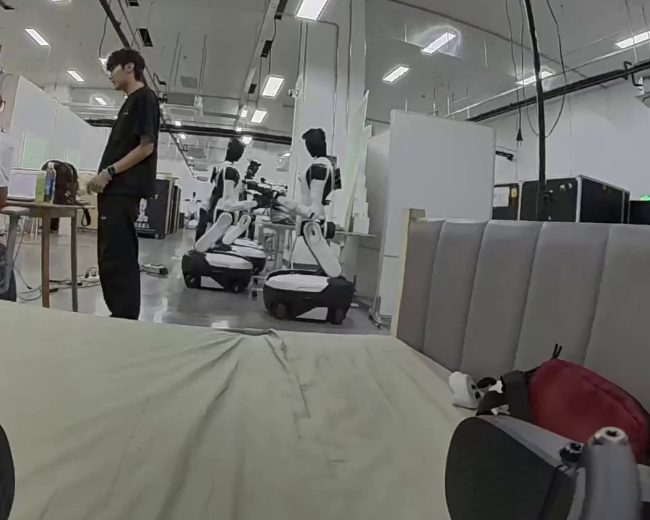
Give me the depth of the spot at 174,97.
713.2 cm
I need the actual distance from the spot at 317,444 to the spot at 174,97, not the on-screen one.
813.4 cm
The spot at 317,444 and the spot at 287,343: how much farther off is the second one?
44.7 cm
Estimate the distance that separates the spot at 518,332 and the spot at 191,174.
749.0 cm
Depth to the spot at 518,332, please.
69.6 cm
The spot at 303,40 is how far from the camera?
584.1 cm
